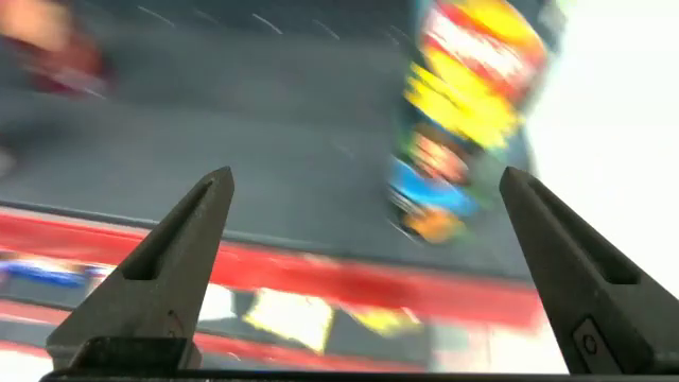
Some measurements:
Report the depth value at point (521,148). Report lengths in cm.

It's about 30.4 cm away.

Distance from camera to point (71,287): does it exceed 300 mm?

yep

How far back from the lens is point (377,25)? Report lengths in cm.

Close to 41.7 cm.

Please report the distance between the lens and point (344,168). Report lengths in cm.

30.0 cm.

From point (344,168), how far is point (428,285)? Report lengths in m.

My estimate is 0.117 m.

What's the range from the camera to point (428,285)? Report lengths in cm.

Depth: 25.2 cm.

